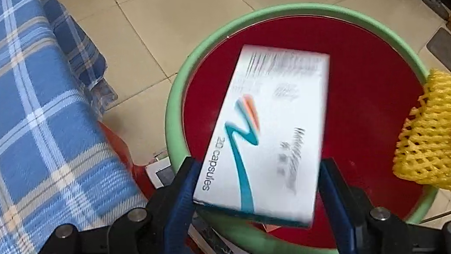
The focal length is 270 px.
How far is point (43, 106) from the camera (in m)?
0.130
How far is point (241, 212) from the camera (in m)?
0.096
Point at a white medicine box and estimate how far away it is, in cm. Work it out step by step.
Position in the image: (269, 131)
Edges: (214, 128), (322, 142)
Size in pixels = √((322 − 214)² + (142 − 128)²) = 109 px
True size ≈ 4.7 cm
Distance from the camera = focal length × true size ÷ size in pixels = 270 × 4.7 ÷ 109 = 11.6 cm
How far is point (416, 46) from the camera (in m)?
1.304
